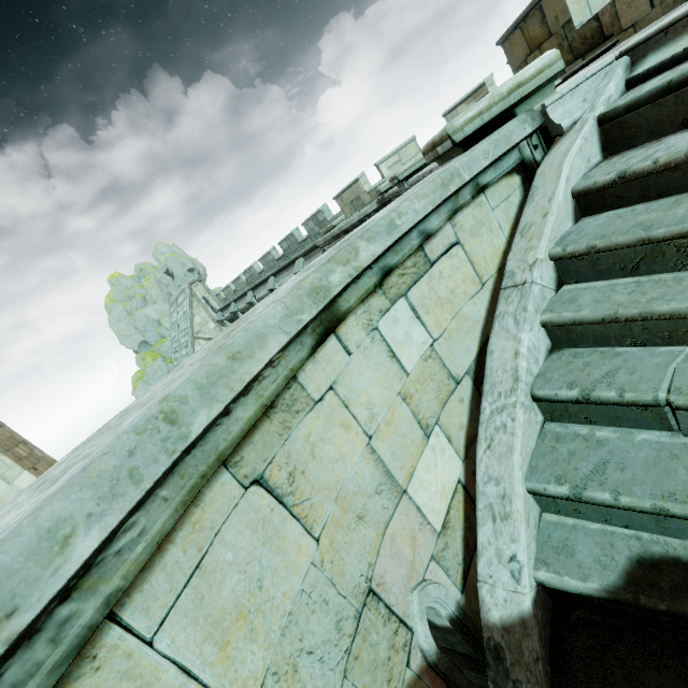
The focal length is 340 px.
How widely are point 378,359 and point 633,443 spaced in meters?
1.44

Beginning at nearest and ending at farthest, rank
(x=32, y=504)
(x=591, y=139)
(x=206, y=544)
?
1. (x=32, y=504)
2. (x=206, y=544)
3. (x=591, y=139)

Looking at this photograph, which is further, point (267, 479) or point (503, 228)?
point (503, 228)

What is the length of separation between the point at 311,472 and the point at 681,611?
1687mm

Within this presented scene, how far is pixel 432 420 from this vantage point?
2.29 meters

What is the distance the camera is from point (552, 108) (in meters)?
2.61

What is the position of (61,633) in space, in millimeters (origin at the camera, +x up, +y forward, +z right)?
(-648, 769, -631)

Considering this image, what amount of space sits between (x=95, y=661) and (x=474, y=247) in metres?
2.90

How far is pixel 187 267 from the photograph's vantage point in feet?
193

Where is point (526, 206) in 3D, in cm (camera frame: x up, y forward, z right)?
(105, 264, 140)

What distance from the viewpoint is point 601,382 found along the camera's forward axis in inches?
77.0

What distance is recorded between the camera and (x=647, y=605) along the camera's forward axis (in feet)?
5.07

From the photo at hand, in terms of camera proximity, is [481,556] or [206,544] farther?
[481,556]

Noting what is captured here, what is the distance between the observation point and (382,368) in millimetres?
2068

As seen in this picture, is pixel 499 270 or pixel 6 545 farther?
pixel 499 270

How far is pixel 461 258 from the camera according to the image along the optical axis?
2637 millimetres

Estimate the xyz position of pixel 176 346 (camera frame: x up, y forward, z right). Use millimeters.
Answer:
(-263, 33688, -16370)

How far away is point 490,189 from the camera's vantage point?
8.98 feet

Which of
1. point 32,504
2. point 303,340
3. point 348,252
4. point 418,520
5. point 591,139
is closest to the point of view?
point 32,504

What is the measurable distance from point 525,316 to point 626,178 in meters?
1.01

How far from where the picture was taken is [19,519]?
802 mm

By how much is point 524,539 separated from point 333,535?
1.12 meters

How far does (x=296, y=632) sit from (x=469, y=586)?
1416 millimetres
